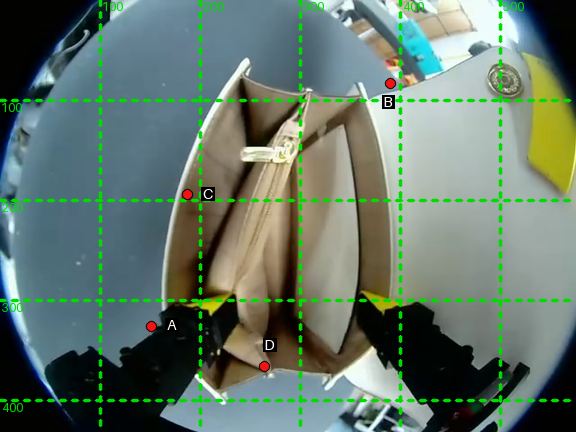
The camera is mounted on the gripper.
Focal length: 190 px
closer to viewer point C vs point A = Point C.
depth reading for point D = 3.6 inches.
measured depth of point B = 15.1 inches.
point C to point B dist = 23.0 inches.
